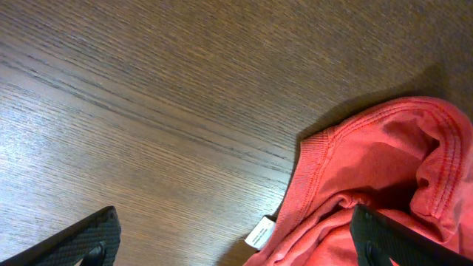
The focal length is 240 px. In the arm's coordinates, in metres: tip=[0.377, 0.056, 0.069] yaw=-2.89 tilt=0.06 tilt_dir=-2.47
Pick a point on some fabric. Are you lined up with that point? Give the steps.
Fabric: at (386, 162)
Going straight down, the gripper lands at: (229, 134)
Gap right in the picture ≈ 0.120 m
Gap up in the picture ≈ -0.024 m
Picture right, in the arm's axes = (cos(yaw), sin(yaw)) = (cos(-2.89), sin(-2.89)) = (-0.969, -0.249)
Picture up, in the arm's axes = (-sin(yaw), cos(yaw)) = (0.249, -0.969)
Move = gap right · picture right + gap up · picture up = 0.120 · (-0.969, -0.249) + (-0.024) · (0.249, -0.969) = (-0.122, -0.007) m
Target = tip + move = (0.377, 0.056) + (-0.122, -0.007) = (0.255, 0.049) m
Distance to move = √((-0.122)² + (-0.007)²) = 0.122 m
Lined up (within 0.02 m)? 0.122 ≥ 0.02, so no
